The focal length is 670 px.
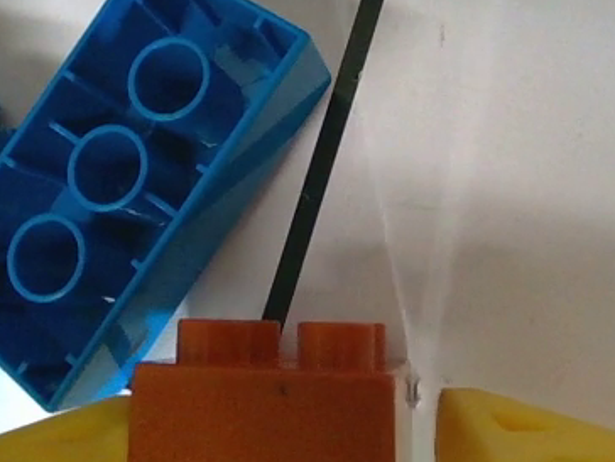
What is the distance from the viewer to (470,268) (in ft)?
0.345

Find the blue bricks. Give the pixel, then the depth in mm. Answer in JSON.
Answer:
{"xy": [117, 175], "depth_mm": 101}

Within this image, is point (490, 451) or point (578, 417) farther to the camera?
point (578, 417)

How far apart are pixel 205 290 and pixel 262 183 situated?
0.020m

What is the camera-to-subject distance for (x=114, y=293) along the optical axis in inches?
3.97

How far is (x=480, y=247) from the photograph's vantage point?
4.14 inches

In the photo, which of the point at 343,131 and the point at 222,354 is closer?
the point at 222,354

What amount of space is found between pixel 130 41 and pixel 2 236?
0.121ft

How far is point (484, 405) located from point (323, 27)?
0.219 feet

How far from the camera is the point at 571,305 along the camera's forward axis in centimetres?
10.1

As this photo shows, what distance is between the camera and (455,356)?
0.104 meters

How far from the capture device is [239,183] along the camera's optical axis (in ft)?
0.337

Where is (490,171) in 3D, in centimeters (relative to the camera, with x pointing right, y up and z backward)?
(2.9, 0.9, -10.6)

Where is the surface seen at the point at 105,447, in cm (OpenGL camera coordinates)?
(-2.2, -2.4, -7.5)

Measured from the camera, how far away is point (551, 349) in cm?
10.1

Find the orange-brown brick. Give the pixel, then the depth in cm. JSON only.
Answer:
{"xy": [261, 459], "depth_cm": 7.7}

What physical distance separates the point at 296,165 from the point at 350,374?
4.6 centimetres

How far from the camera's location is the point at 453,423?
84 millimetres
